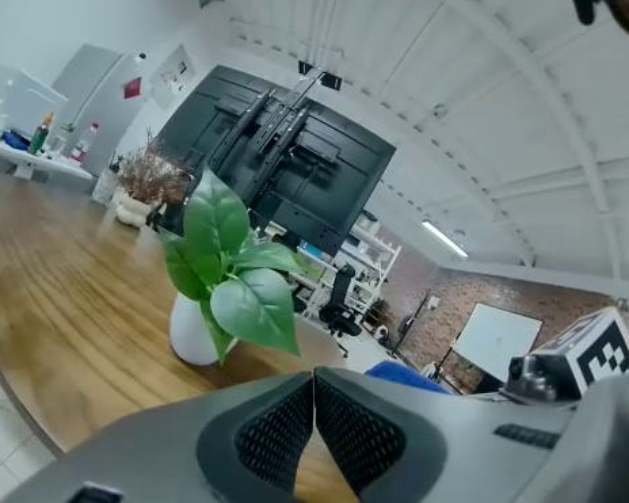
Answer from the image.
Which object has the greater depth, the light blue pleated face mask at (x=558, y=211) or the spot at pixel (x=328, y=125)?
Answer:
Not in frame.
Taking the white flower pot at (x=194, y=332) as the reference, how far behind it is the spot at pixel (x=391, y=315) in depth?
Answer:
409.1 centimeters.
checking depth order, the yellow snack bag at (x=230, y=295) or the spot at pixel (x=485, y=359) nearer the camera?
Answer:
Not found.
